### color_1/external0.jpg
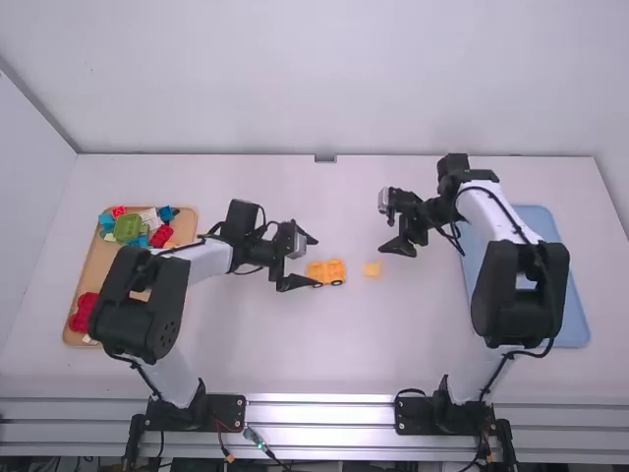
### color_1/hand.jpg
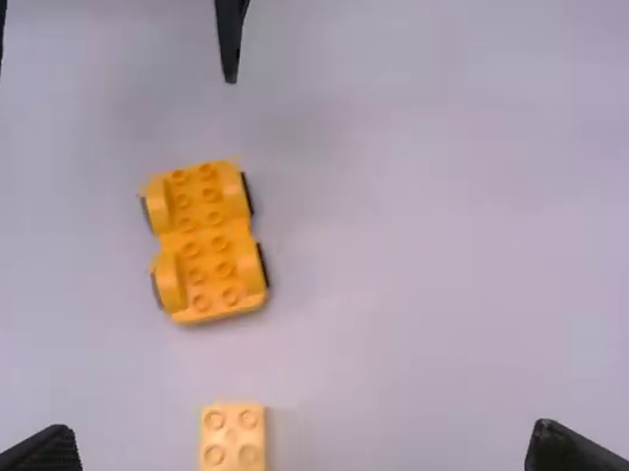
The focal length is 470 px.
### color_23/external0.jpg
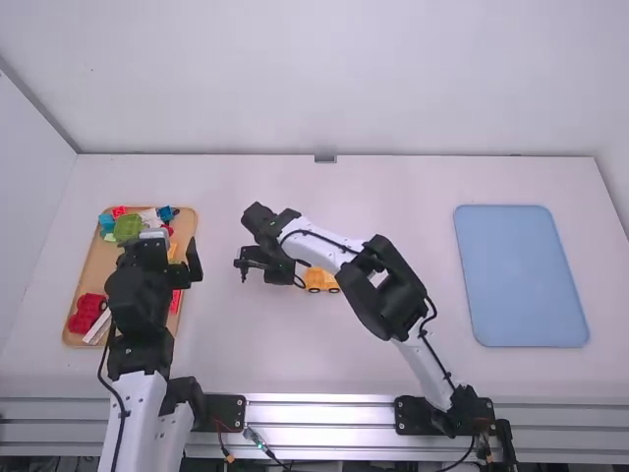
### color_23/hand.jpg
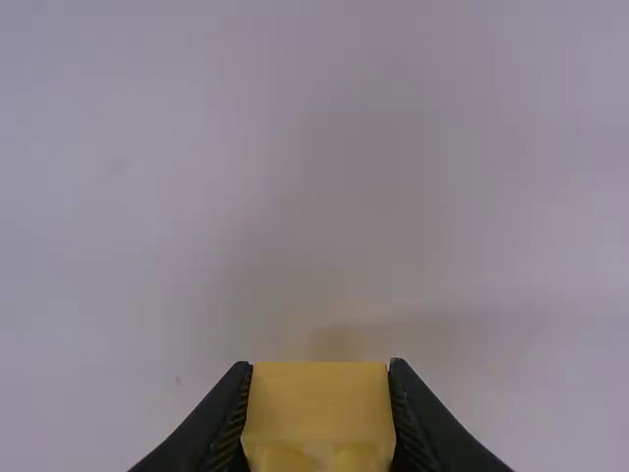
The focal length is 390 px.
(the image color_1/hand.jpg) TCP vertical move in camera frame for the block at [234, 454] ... Down.
